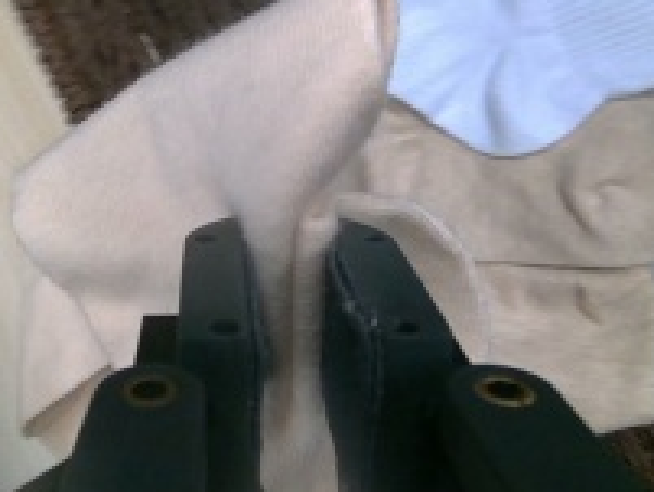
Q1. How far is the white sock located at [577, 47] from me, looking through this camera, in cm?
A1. It's about 27.5 cm away.

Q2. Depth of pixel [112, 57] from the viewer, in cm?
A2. Close to 22.9 cm.

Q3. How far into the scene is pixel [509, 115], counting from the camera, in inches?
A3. Roughly 11.0 in from the viewpoint.

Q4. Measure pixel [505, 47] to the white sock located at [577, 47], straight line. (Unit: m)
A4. Just about 0.025 m.

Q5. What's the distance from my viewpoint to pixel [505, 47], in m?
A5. Its depth is about 0.282 m.

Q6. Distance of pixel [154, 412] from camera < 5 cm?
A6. no

